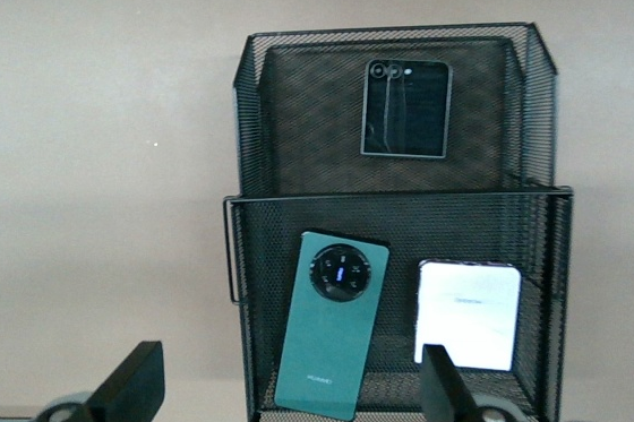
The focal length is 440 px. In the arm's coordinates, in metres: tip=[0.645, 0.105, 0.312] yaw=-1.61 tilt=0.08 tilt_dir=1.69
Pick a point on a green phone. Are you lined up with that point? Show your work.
Green phone: at (341, 272)
Going straight down, the gripper lands at: (327, 242)
Gap right in the picture ≈ 0.010 m
Gap up in the picture ≈ -0.025 m
Picture right, in the arm's axes = (cos(yaw), sin(yaw)) = (cos(-1.61), sin(-1.61)) = (-0.039, -0.999)
Picture up, in the arm's axes = (-sin(yaw), cos(yaw)) = (0.999, -0.039)
Move = gap right × picture right + gap up × picture up = 0.010 × (-0.039, -0.999) + (-0.025) × (0.999, -0.039) = (-0.025, -0.009) m
New position = tip + move = (0.645, 0.105) + (-0.025, -0.009) = (0.620, 0.096) m
Length of the move = √((-0.025)² + (-0.009)²) = 0.027 m
Lined up (within 0.02 m)? 0.027 ≥ 0.02, so no
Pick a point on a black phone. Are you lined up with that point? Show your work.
Black phone: at (407, 96)
Going straight down, the gripper lands at: (327, 242)
Gap right in the picture ≈ 0.066 m
Gap up in the picture ≈ 0.115 m
Picture right, in the arm's axes = (cos(yaw), sin(yaw)) = (cos(-1.61), sin(-1.61)) = (-0.039, -0.999)
Picture up, in the arm's axes = (-sin(yaw), cos(yaw)) = (0.999, -0.039)
Move = gap right × picture right + gap up × picture up = 0.066 × (-0.039, -0.999) + 0.115 × (0.999, -0.039) = (0.112, -0.070) m
New position = tip + move = (0.645, 0.105) + (0.112, -0.070) = (0.757, 0.035) m
Length of the move = √(0.112² + (-0.070)²) = 0.132 m
Lined up (within 0.02 m)? 0.132 ≥ 0.02, so no
